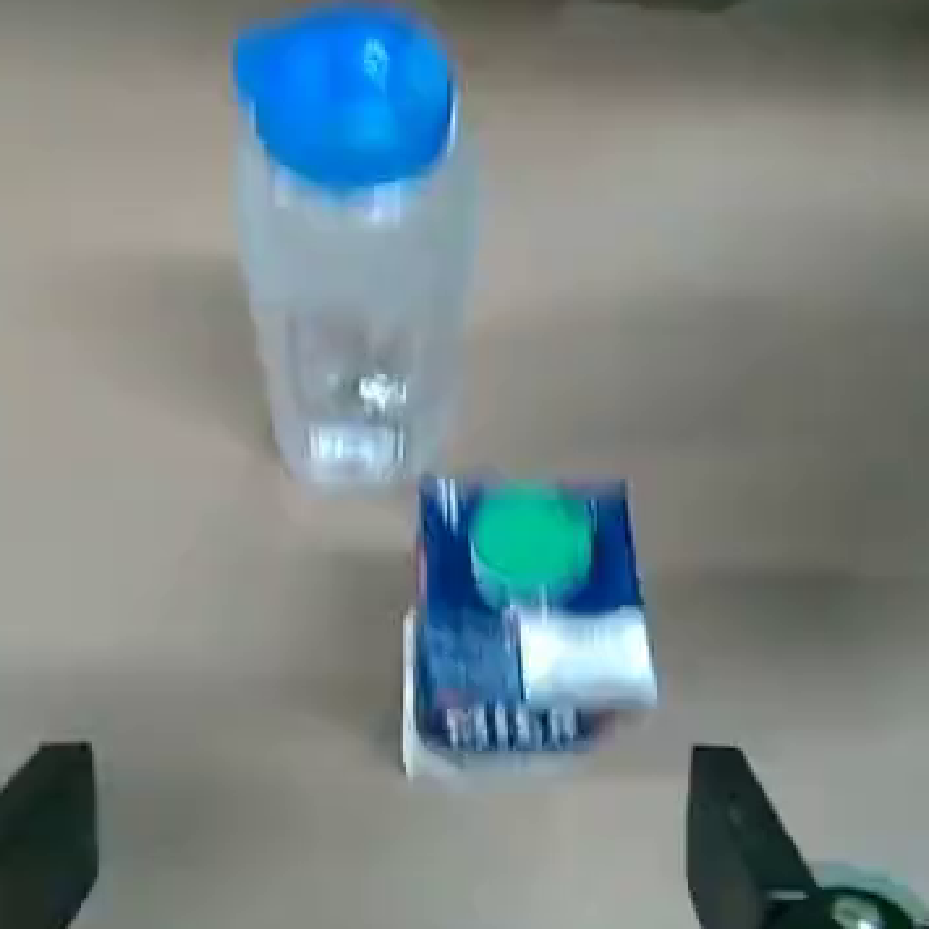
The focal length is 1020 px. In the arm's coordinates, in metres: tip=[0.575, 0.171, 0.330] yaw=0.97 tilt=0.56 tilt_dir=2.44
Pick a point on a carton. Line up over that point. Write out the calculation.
Carton: pixel (527, 613)
Going straight down, the gripper lands at: (399, 848)
Error right in the image ≈ 0.037 m
Error up in the image ≈ 0.058 m
Image right, in the arm's axes = (cos(yaw), sin(yaw)) = (cos(0.97), sin(0.97)) = (0.565, 0.825)
Image up, in the arm's axes = (-sin(yaw), cos(yaw)) = (-0.825, 0.565)
Move = error right · image right + error up · image up = 0.037 · (0.565, 0.825) + 0.058 · (-0.825, 0.565) = (-0.027, 0.063) m
New position = tip + move = (0.575, 0.171) + (-0.027, 0.063) = (0.548, 0.234) m
Distance to move = √((-0.027)² + 0.063²) = 0.069 m
Lined up to begin with (within 0.02 m)? 0.069 ≥ 0.02, so no
